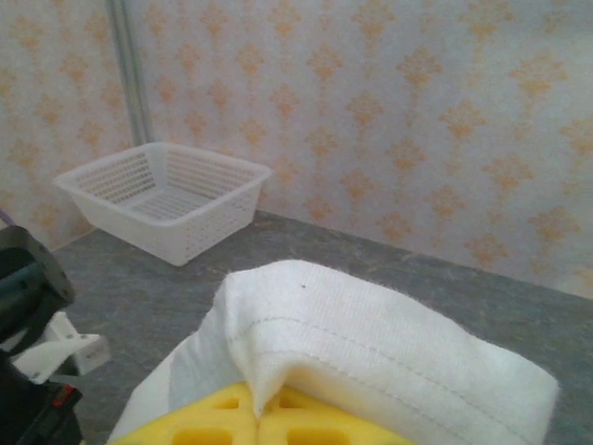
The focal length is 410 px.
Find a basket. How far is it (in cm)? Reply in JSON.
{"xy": [171, 199], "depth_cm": 88.9}
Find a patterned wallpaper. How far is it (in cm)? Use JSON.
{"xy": [423, 126], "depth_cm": 59.0}
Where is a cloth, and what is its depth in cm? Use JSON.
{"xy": [321, 331], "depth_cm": 7.9}
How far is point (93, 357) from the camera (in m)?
0.38
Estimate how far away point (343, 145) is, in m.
0.67
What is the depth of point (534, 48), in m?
0.48
